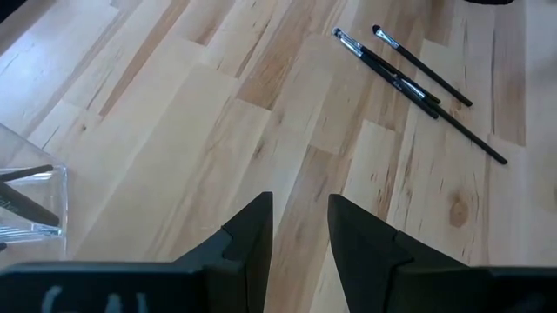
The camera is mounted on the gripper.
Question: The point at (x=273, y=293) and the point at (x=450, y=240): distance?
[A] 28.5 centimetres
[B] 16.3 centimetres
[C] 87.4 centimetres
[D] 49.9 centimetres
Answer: [B] 16.3 centimetres

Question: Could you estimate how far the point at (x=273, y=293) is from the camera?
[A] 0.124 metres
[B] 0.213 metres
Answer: [B] 0.213 metres

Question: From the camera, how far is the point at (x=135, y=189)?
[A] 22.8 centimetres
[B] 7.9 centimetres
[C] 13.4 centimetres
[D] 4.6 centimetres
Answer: [A] 22.8 centimetres

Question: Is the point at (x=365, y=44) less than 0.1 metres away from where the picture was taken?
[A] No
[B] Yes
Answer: [A] No

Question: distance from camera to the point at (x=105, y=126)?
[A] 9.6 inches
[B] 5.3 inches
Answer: [A] 9.6 inches

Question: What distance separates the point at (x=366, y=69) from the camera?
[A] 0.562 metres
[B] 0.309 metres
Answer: [B] 0.309 metres

